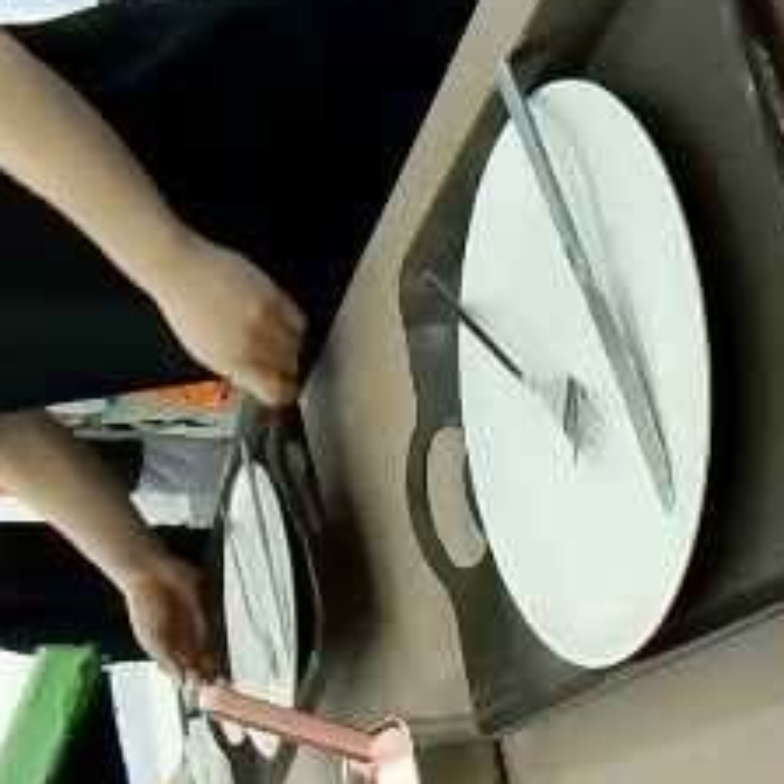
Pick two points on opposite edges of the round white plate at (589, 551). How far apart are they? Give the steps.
Actual size ≈ 25.2 cm
Edge pixels: (584, 85), (584, 666)
Size in pixels = 666 − 85 = 581 px
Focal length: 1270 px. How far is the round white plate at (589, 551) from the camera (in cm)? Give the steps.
Depth = focal length × actual size / size in pixels = 1270 × 25.2 / 581 = 55.1 cm
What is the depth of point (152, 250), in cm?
86.6
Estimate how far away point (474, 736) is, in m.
0.72
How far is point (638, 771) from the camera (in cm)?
55.7
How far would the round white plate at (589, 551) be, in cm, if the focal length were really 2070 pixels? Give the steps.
Depth = focal length × actual size / size in pixels = 2070 × 25.2 / 581 = 89.8 cm
